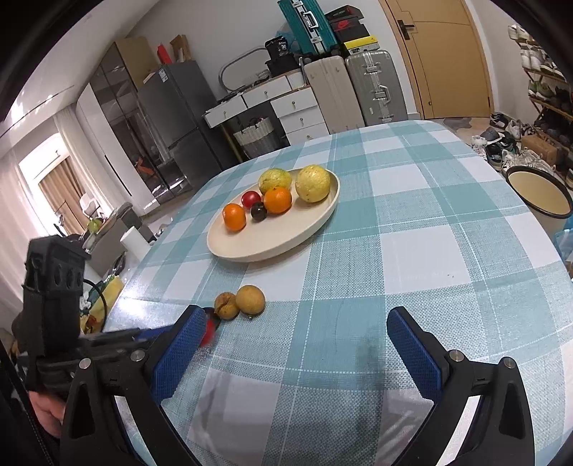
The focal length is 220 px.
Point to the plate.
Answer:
[287, 236]

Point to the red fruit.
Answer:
[209,333]

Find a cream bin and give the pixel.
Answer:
(540,195)

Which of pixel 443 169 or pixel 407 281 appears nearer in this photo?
pixel 407 281

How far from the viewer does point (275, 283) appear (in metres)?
0.235

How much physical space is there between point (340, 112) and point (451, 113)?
4.306ft

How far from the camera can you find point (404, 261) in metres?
0.193

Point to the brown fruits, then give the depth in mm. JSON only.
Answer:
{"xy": [240, 301], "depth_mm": 200}

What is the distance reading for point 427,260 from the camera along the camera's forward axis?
0.183 meters

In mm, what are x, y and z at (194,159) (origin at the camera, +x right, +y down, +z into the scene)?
(-1103, -955, 2045)

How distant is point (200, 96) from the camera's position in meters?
1.725

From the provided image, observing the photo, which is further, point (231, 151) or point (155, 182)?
point (155, 182)

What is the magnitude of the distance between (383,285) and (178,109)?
237.7 centimetres

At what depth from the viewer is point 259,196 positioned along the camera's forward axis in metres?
0.363

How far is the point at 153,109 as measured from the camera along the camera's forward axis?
5.375 feet

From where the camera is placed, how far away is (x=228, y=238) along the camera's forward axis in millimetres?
325

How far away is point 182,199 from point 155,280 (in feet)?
8.584

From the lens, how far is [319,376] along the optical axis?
0.482 ft

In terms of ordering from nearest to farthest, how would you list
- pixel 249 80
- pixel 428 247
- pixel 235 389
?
pixel 235 389, pixel 428 247, pixel 249 80

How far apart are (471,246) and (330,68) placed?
5.613ft

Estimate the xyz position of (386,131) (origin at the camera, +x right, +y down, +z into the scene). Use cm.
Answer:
(22.0, -28.7, 45.4)
